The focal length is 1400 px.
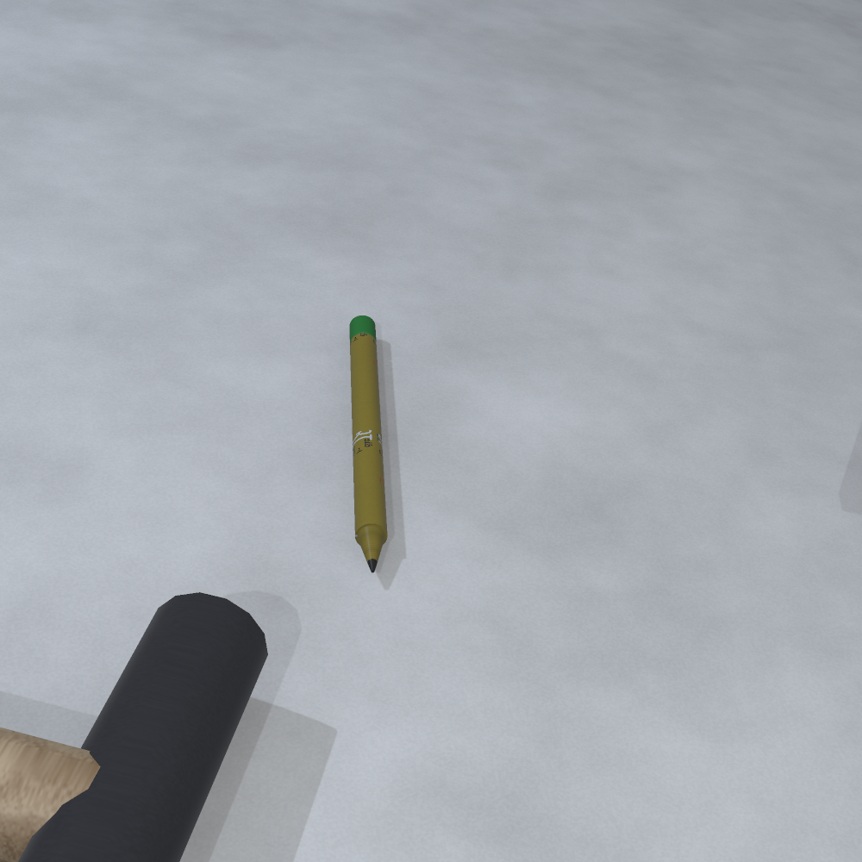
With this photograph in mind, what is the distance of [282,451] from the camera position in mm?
398

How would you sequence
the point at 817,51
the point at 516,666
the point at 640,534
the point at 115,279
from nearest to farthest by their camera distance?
the point at 516,666 → the point at 640,534 → the point at 115,279 → the point at 817,51

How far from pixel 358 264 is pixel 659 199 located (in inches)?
6.37

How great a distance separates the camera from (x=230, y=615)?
300 mm

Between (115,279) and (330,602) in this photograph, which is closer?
(330,602)

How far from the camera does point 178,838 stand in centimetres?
25.9

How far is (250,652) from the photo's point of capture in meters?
0.299

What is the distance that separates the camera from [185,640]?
0.290 metres

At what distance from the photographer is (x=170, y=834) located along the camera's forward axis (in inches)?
10.09

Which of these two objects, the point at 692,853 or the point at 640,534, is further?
the point at 640,534

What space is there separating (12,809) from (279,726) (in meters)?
0.071

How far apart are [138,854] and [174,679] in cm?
4.2

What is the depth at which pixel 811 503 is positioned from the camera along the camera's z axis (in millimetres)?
421

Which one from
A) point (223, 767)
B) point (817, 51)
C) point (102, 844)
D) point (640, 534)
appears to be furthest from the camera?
point (817, 51)

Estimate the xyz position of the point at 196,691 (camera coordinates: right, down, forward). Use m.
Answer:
(-0.047, 0.052, 0.280)

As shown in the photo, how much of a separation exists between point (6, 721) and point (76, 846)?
0.063 m

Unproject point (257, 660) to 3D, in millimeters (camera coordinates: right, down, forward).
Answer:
(-38, 50, 302)

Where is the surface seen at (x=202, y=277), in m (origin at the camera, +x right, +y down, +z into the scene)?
(-0.078, -0.052, 0.473)

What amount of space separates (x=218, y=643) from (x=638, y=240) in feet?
1.046

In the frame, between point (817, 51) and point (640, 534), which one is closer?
point (640, 534)

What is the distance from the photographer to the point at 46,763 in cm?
25.9

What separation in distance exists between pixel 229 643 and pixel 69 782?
49 millimetres

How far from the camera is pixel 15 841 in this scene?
253 mm
